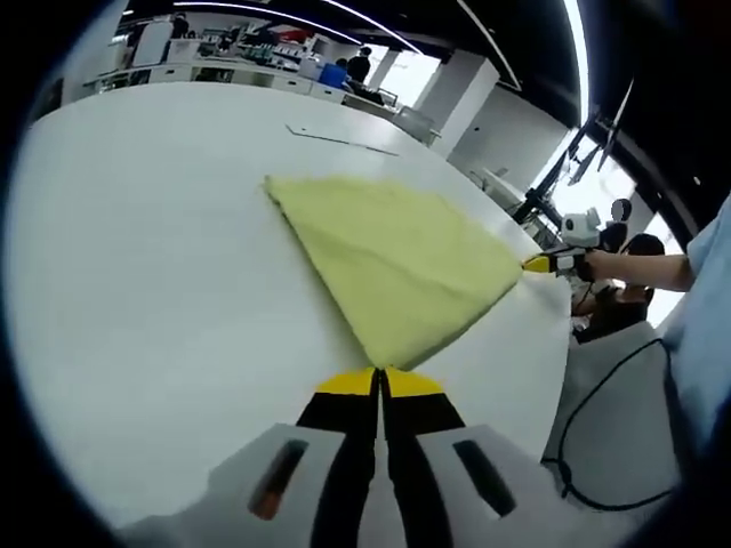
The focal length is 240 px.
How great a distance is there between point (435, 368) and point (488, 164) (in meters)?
5.049

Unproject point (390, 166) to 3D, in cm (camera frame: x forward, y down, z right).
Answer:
(45.5, -20.7, 2.7)

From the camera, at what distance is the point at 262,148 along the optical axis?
0.906ft

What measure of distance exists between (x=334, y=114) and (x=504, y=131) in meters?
4.709

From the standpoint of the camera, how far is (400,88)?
4.369 m

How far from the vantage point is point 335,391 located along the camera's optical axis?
0.092 metres

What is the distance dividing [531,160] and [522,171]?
32.0cm

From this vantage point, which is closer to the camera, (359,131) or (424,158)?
(359,131)

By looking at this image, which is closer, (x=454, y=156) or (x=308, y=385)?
(x=308, y=385)

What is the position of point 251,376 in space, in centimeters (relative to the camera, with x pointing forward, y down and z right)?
(10.2, 5.5, -6.4)

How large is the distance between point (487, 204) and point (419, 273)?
0.590 metres

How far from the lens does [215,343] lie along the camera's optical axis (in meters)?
0.103

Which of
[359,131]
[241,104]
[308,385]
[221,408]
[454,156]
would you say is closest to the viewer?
[221,408]

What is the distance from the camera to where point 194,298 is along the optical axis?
0.112 m

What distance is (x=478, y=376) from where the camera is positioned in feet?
0.561

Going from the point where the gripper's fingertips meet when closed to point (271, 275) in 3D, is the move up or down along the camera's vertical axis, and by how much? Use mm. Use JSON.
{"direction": "up", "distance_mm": 46}

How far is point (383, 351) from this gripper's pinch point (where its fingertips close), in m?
0.019

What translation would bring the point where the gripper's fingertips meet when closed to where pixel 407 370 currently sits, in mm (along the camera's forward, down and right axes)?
(19, 14, 22)

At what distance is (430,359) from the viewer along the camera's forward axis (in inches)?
6.31

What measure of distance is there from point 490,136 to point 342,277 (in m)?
5.212

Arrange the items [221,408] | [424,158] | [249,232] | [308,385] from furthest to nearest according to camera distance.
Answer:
[424,158] > [249,232] > [308,385] > [221,408]

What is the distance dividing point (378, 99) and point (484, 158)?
9.543 feet

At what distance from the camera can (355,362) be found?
0.447ft

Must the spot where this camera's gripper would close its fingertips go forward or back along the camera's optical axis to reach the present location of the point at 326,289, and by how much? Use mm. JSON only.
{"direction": "forward", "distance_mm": 42}

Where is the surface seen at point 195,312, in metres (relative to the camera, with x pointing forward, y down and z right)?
(0.107, 0.025, -0.103)

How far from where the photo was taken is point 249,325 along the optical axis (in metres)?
0.121

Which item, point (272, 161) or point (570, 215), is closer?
point (272, 161)
